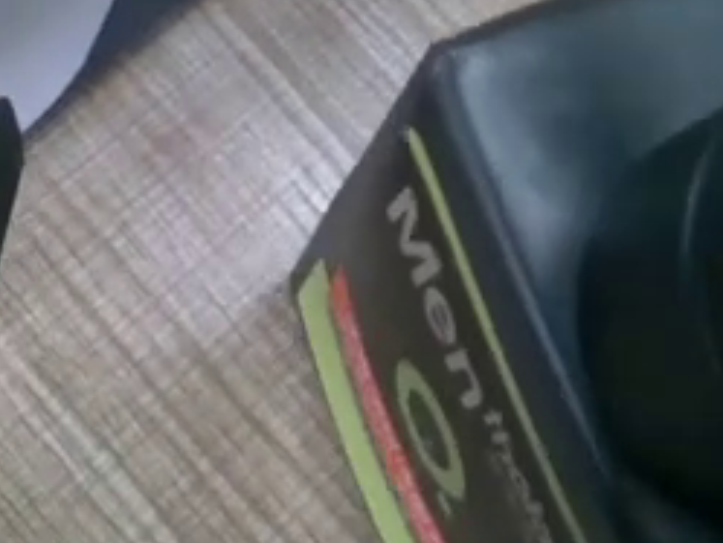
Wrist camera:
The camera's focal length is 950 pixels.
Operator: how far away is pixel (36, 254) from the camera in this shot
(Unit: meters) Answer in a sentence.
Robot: The distance from the camera to pixel (36, 254) comes out to 0.16 meters.
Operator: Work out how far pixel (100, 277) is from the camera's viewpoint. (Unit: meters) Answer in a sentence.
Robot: The photo places pixel (100, 277) at a depth of 0.16 meters.
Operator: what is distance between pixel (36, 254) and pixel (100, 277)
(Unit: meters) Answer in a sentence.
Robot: In the real scene, pixel (36, 254) and pixel (100, 277) are separated by 0.01 meters, point to point.
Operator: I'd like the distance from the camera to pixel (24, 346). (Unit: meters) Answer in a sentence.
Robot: The distance from the camera to pixel (24, 346) is 0.16 meters.
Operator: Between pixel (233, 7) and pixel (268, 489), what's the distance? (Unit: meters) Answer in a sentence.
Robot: A string stretched from pixel (233, 7) to pixel (268, 489) would measure 0.09 meters.
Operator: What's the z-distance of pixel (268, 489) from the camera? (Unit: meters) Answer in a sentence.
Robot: Measured from the camera, pixel (268, 489) is 0.16 meters away.
